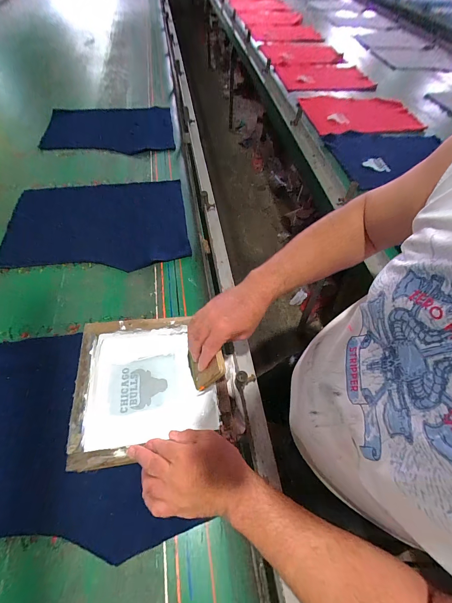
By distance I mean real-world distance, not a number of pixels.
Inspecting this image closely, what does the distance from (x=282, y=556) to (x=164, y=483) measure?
15.9cm

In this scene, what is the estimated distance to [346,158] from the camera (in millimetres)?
990

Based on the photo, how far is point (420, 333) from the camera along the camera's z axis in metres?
0.25

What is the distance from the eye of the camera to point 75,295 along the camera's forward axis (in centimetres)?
62.3

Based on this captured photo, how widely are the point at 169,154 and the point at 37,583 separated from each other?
1083 mm

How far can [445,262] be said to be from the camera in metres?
0.24

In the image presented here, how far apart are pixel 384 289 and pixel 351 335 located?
0.08 meters

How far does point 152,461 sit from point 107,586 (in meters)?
0.17

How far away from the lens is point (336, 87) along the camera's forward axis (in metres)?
1.32

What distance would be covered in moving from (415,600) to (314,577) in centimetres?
9.3

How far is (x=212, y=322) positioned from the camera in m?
0.43

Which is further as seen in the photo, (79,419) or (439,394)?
(79,419)

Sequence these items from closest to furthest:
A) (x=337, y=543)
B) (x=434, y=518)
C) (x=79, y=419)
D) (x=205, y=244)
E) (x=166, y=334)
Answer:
(x=434, y=518), (x=337, y=543), (x=79, y=419), (x=166, y=334), (x=205, y=244)

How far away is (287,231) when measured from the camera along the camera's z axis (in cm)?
193.3

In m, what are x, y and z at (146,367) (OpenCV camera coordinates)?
(-0.155, 0.128, 0.531)

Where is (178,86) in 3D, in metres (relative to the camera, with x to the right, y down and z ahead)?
(-0.237, -1.061, 1.347)

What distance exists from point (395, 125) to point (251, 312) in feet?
3.85

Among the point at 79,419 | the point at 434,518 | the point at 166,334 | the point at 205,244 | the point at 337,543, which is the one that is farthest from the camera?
the point at 205,244

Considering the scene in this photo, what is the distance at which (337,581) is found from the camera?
0.920ft

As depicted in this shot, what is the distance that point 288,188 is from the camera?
2.14m

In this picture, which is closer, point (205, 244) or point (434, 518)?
point (434, 518)

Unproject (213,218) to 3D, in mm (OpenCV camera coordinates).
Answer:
(-38, -250, 825)

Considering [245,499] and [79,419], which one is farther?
[79,419]
